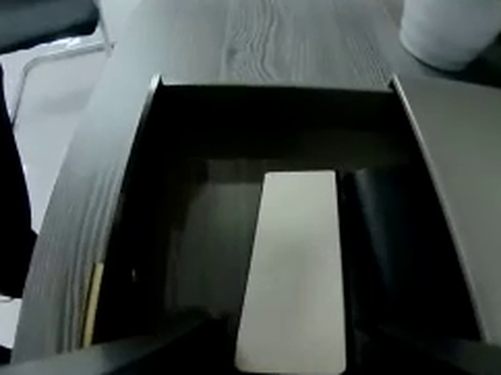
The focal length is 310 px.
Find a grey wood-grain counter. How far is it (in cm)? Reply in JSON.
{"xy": [239, 30], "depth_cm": 26.0}
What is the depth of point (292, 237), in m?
0.123
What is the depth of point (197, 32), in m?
0.252
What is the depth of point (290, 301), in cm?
11.0
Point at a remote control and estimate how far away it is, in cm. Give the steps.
Position in the image: (292, 257)
Edge pixels: (249, 273), (342, 273)
Size in the image = 342 - 249 = 93 px
True size ≈ 3.5 cm
Distance from the camera = focal length * true size / size in the image = 310 * 3.5 / 93 = 11.7 cm
